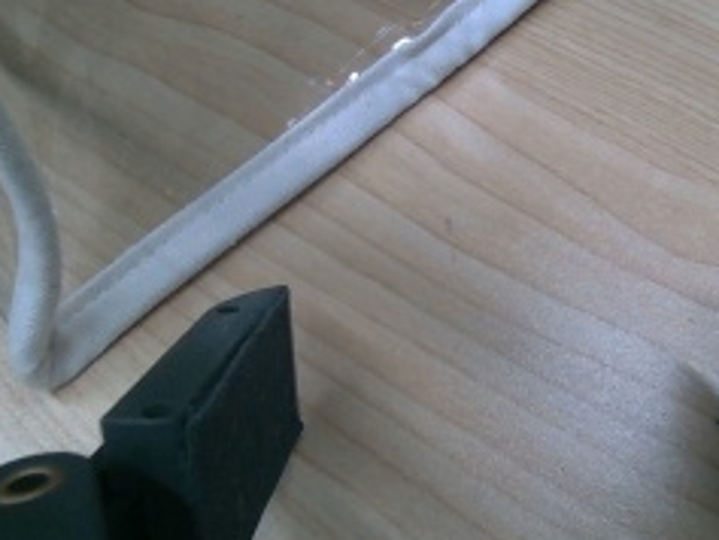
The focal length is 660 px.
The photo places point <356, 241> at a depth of 12.5cm.
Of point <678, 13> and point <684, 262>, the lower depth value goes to point <684, 262>.
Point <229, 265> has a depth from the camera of 12.7cm.
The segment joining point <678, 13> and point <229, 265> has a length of 11.7cm.
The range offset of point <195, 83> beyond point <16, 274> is 2.2cm.
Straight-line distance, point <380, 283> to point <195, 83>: 6.7cm.
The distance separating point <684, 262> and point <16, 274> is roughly 12.2cm.
